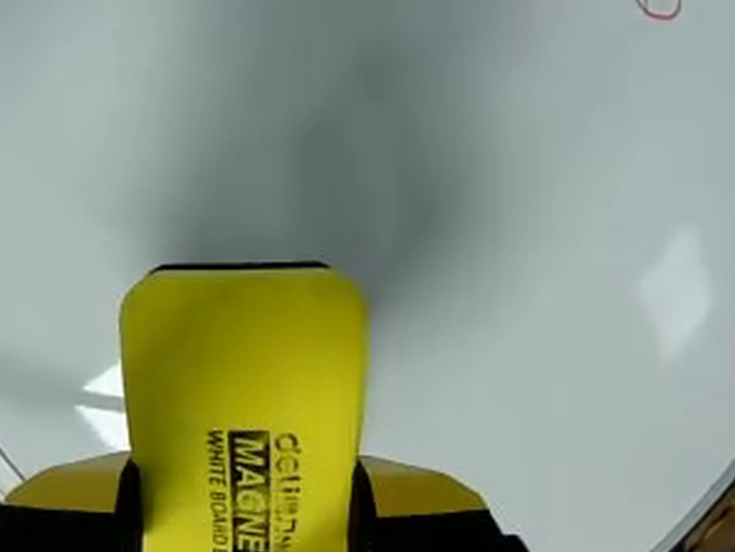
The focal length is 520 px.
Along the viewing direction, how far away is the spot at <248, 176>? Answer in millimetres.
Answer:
Along the camera's viewing axis, the spot at <248, 176> is 161 mm out.
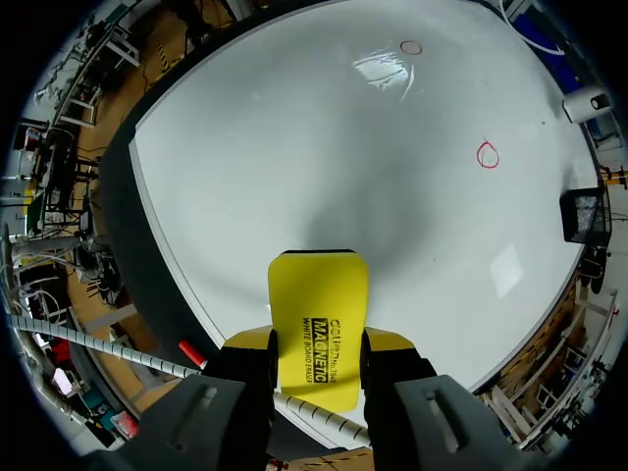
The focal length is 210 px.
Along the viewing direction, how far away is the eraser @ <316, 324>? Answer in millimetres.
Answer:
Along the camera's viewing axis, the eraser @ <316, 324> is 90 mm out.
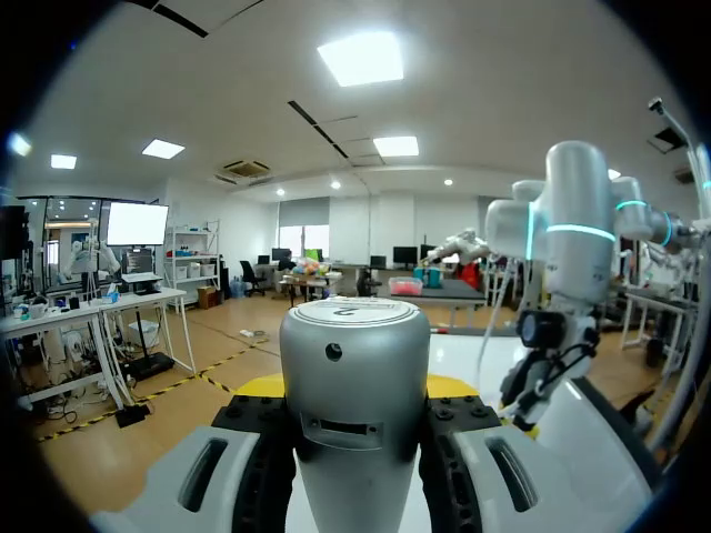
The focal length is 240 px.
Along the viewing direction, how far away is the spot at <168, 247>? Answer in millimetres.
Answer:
Along the camera's viewing axis, the spot at <168, 247> is 3296 mm out.
